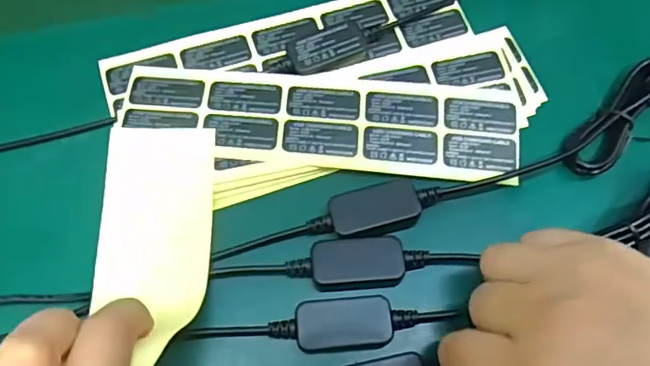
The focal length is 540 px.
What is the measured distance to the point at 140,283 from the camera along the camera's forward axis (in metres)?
0.238

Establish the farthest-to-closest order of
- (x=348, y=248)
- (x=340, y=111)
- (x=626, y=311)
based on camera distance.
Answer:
(x=340, y=111), (x=348, y=248), (x=626, y=311)

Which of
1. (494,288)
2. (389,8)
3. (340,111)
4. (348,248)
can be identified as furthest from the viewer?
(389,8)

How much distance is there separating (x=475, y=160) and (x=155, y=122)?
0.163m

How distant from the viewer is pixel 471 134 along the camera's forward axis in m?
0.280

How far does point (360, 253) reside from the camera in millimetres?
251

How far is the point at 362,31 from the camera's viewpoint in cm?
29.8

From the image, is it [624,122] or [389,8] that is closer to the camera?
[624,122]

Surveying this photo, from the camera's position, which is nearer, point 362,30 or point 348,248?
point 348,248

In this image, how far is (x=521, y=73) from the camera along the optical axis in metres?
0.299

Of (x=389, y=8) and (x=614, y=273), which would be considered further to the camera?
(x=389, y=8)

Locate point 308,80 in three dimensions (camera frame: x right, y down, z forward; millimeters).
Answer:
(-9, -54, 287)

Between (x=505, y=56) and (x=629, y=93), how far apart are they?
6.6 cm

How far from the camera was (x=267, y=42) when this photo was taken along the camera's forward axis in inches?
11.99

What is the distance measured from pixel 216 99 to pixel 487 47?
5.92 inches

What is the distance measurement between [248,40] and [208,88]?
4.0 centimetres

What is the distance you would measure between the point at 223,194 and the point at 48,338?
0.113 meters

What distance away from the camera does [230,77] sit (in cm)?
28.8

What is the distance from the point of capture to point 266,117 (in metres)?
0.278

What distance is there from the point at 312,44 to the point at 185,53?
7.1 centimetres

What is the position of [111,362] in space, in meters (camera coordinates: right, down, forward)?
(-0.069, 0.058, 0.177)

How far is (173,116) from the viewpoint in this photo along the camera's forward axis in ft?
0.904

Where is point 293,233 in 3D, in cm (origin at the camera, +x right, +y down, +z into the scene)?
(-1.5, 2.4, 25.9)
